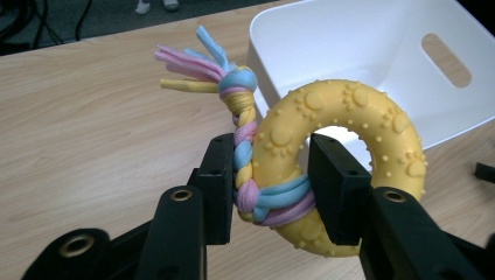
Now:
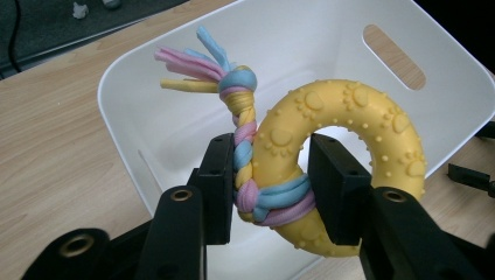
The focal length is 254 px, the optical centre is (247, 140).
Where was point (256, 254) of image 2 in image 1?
hidden
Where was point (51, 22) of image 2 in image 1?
[116, 13]
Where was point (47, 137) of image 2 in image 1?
[150, 80]
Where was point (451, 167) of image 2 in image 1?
[478, 166]
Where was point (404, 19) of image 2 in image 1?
[461, 29]
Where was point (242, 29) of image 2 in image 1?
[335, 17]
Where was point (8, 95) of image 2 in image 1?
[124, 44]
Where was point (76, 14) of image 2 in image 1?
[138, 10]
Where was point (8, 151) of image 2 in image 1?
[120, 84]
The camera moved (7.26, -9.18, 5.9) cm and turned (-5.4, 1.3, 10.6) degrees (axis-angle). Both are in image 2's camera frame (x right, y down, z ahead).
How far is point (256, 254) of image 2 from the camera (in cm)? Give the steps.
Same point in image 1: hidden, so can't triangulate
Depth by eye ≈ 27.7 cm
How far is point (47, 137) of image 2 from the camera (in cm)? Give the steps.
Same point in image 1: (150, 80)
Lens distortion: small
With the camera's turn undone = (150, 80) rotated by (5.4, -1.3, -10.6) degrees = (129, 74)
Parallax in x = 129 - 47 = 82 px
Pixels from centre = 129 - 247 = -118 px
Depth = (focal length · move right - pixels from centre · move ahead) / parallax = (254 · 7.26 - (-118) · 5.9) / 82 = (1844.04 - (-696.2)) / 82 = 2540.24 / 82 = 31.0 cm
